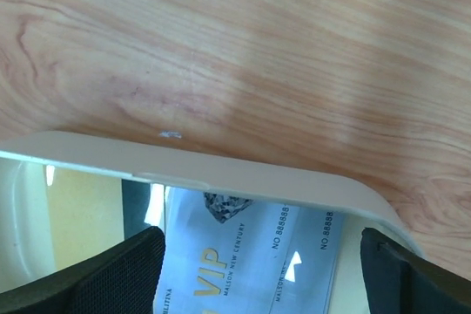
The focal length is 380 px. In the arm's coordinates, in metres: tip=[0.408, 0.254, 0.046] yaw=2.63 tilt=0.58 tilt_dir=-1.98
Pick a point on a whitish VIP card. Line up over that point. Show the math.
Whitish VIP card: at (227, 235)
Where the gripper would land: (265, 224)
Gap right in the image ≈ -0.018 m
Gap up in the image ≈ -0.005 m
Image right, in the arm's axes = (cos(yaw), sin(yaw)) = (cos(2.63), sin(2.63)) = (-0.872, 0.490)
Image up, in the arm's axes = (-sin(yaw), cos(yaw)) = (-0.490, -0.872)
Move = gap right × image right + gap up × image up = -0.018 × (-0.872, 0.490) + (-0.005) × (-0.490, -0.872) = (0.018, -0.004) m
New position = tip + move = (0.408, 0.254) + (0.018, -0.004) = (0.426, 0.250) m
Distance to move = √(0.018² + (-0.004)²) = 0.018 m
Lined up to begin with (within 0.02 m)? 0.018 < 0.02, so yes
